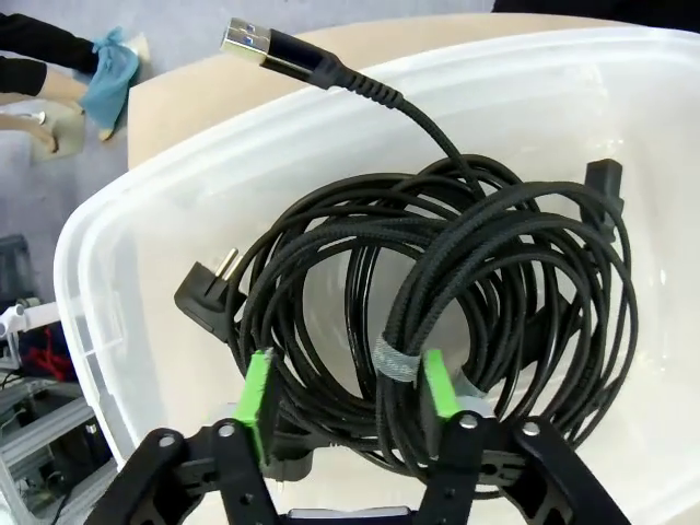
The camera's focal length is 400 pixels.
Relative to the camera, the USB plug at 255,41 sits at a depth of 3.4 inches.
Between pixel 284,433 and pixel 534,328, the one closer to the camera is pixel 534,328.
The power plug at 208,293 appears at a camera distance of 8.2 inches.
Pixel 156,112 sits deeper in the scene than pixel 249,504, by 7.0 inches.
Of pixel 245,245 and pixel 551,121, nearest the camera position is pixel 551,121.
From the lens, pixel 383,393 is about 5.8 inches away.
